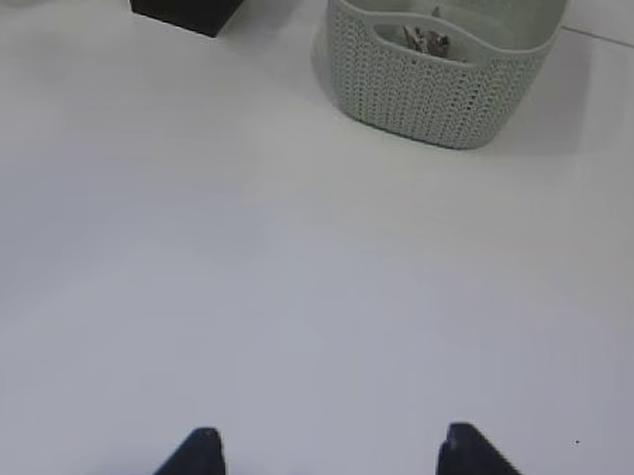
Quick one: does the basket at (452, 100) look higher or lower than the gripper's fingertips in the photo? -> higher
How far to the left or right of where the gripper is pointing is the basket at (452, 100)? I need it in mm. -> 88 right
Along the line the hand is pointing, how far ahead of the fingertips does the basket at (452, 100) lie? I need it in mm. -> 364
